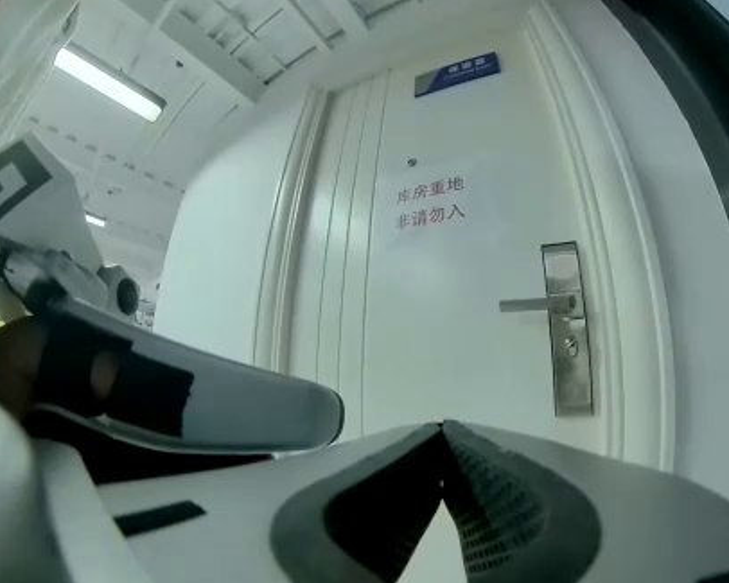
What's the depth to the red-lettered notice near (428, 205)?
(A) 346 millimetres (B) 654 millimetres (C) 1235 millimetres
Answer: B
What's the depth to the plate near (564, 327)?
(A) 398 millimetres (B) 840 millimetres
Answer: A
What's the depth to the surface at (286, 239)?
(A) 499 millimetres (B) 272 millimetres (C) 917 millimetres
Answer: C
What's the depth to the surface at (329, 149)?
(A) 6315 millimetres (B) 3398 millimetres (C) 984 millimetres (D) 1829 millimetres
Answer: C
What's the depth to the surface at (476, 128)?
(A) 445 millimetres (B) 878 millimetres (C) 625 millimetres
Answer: C
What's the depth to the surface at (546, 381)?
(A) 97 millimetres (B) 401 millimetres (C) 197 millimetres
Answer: B
